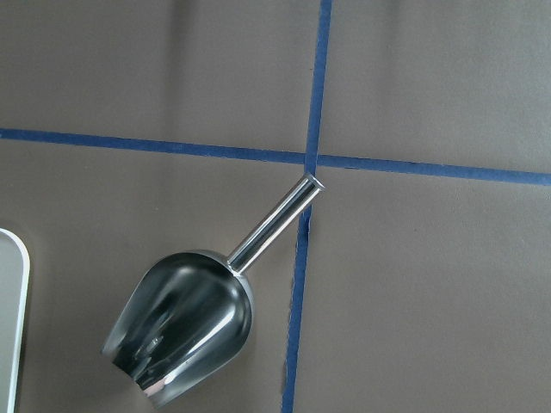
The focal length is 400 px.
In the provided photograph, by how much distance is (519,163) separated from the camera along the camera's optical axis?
343 millimetres

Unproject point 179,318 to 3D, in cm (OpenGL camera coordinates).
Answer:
(-7.8, -9.2, -32.2)

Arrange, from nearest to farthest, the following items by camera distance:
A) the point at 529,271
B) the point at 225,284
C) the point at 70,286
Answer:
1. the point at 225,284
2. the point at 529,271
3. the point at 70,286

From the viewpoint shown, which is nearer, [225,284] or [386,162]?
[225,284]

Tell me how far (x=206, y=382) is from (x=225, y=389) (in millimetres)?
18

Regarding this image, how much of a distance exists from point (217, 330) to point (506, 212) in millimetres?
264

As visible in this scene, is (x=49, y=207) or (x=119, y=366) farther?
(x=49, y=207)

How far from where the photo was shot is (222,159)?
0.357 m

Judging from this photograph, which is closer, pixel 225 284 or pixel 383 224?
pixel 225 284

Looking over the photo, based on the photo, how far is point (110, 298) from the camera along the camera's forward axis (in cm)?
36.0

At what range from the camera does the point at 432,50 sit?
0.349 m

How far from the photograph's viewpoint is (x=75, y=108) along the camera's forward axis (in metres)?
0.366

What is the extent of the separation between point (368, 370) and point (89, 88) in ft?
1.169

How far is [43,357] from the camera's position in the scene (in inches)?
14.24

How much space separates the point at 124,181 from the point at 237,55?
0.153 meters

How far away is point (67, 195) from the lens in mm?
364

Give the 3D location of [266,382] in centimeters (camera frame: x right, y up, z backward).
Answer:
(-0.9, -15.6, -35.0)

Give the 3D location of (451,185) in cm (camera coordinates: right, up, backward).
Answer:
(15.2, 1.7, -34.5)

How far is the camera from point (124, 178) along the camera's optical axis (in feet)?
1.187

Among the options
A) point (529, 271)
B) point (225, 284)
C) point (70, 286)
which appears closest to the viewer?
point (225, 284)

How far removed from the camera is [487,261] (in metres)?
0.342

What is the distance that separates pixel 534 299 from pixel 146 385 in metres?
0.339

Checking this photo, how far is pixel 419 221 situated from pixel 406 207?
0.016 meters
